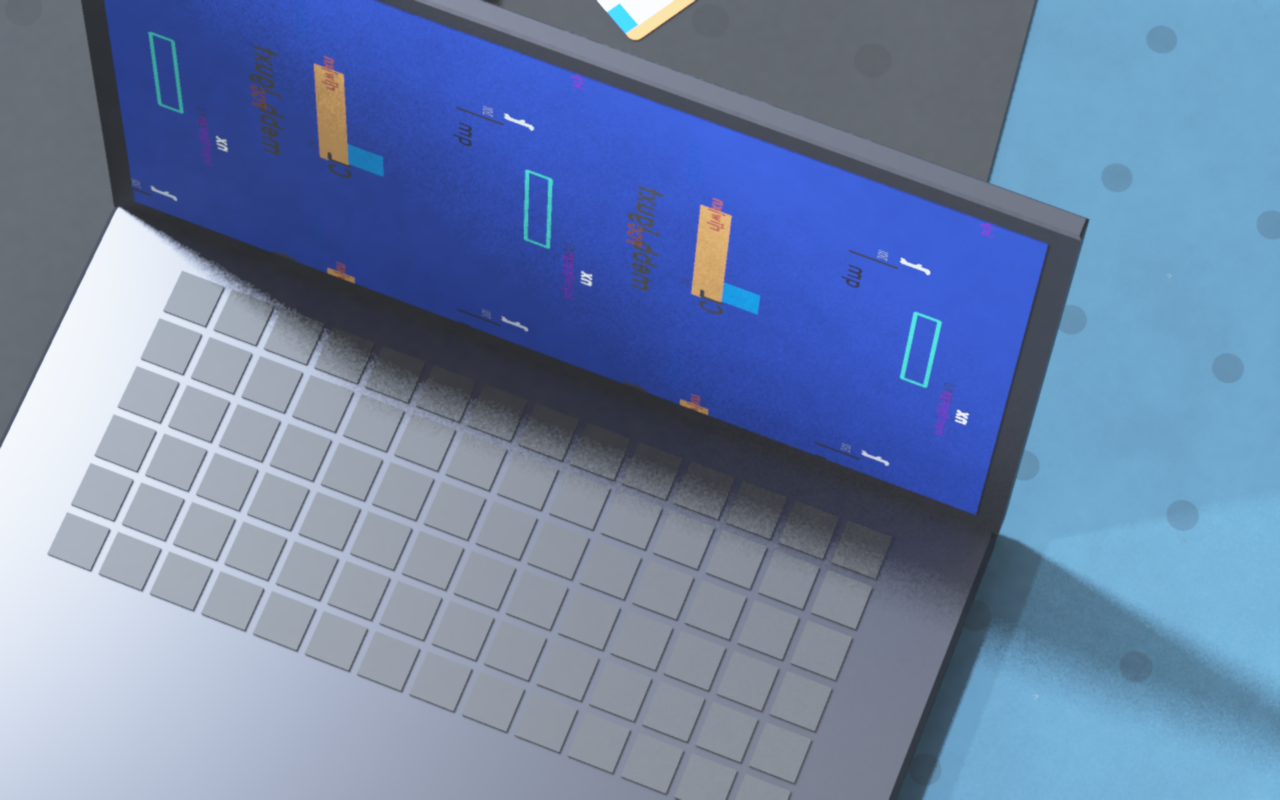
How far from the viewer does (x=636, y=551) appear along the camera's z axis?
1.308 m

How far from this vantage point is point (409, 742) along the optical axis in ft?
4.220

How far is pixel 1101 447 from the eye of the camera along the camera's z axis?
1.334 metres

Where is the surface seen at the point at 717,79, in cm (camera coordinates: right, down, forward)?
(2.8, -11.4, 138.2)

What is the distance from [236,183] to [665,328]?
15.5 cm

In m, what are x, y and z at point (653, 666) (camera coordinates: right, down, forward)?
(0.004, 0.089, 1.293)

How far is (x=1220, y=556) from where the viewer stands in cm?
132.0

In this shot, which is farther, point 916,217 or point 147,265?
point 147,265

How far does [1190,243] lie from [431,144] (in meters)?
0.291

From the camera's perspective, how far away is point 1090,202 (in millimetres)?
1366

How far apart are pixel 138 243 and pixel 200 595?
131mm

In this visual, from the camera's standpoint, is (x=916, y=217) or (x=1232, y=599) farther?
(x=1232, y=599)

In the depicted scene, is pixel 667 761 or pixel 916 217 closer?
pixel 916 217

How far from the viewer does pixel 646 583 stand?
4.276 ft

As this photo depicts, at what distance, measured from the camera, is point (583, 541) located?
130.9 cm

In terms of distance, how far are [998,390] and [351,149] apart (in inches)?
8.77

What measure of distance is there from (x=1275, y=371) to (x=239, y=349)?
358mm

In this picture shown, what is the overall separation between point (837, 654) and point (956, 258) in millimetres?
183

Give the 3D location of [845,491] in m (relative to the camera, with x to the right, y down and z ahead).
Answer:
(0.070, 0.031, 1.315)

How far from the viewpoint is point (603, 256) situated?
1250mm

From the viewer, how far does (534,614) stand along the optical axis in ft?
4.265
